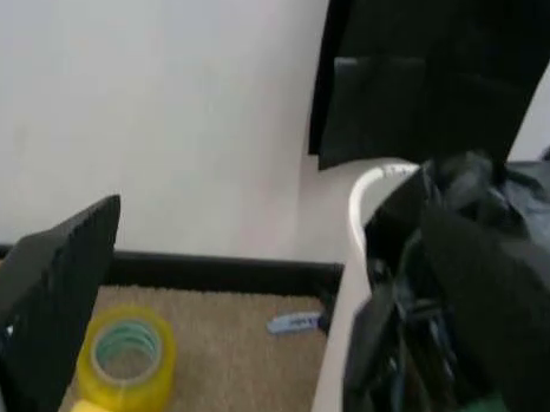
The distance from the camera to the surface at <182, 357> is 21.0 inches.
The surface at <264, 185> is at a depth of 22.9 inches.
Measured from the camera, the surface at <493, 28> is 20.4 inches away.
